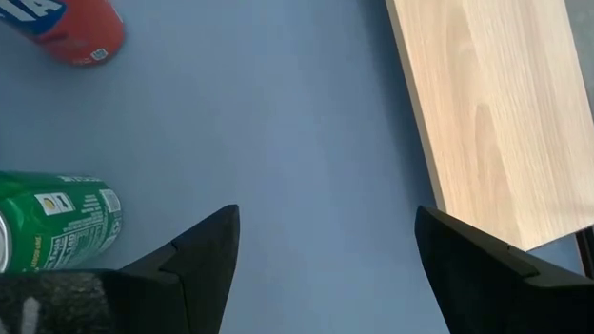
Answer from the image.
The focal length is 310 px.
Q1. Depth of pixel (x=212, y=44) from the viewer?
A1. It's about 10.7 in away.

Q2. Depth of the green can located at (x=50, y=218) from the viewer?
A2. It's about 6.0 in away.

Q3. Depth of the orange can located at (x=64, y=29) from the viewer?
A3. It's about 7.6 in away.

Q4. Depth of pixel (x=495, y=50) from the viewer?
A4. It's about 11.3 in away.

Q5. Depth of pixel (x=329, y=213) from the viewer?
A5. It's about 11.2 in away.

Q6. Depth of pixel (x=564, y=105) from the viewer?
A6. It's about 11.9 in away.

